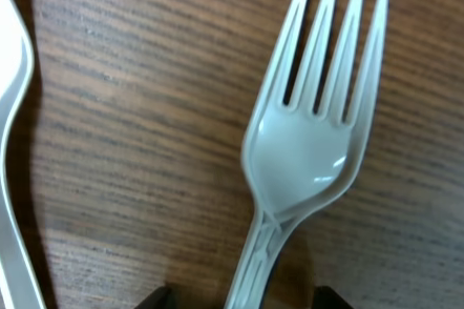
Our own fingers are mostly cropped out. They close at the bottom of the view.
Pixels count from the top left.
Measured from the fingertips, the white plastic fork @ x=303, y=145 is 5 cm away.
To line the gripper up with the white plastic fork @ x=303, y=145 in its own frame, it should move 2 cm to the right and 4 cm up.
